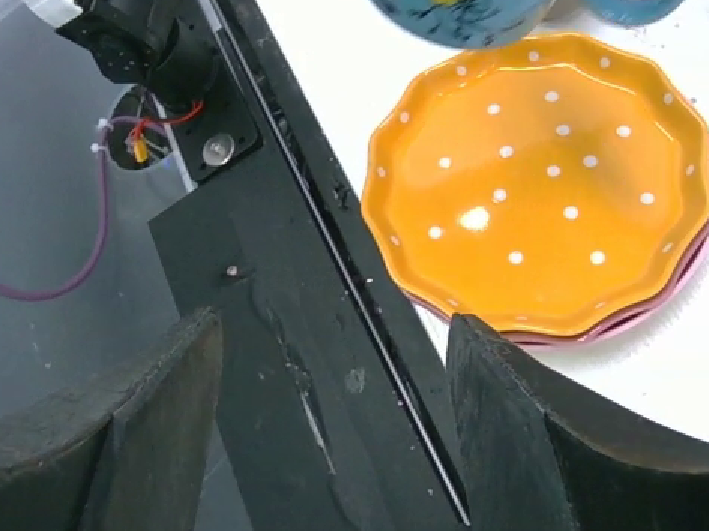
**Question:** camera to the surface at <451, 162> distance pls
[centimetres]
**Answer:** roughly 40.7 cm

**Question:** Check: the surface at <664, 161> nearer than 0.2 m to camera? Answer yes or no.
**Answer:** no

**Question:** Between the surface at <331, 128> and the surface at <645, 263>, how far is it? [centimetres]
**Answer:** roughly 26.0 cm

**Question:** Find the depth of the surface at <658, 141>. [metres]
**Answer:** roughly 0.371 m

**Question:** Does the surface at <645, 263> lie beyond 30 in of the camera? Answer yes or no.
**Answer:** no

